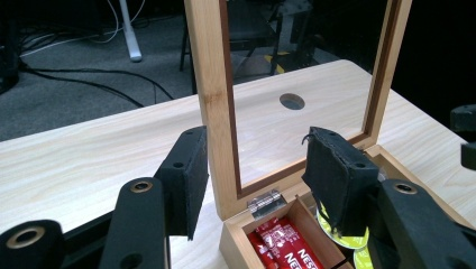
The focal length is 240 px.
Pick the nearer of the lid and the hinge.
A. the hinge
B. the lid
B.
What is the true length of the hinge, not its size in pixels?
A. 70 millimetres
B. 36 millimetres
B.
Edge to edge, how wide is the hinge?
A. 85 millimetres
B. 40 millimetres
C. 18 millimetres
C.
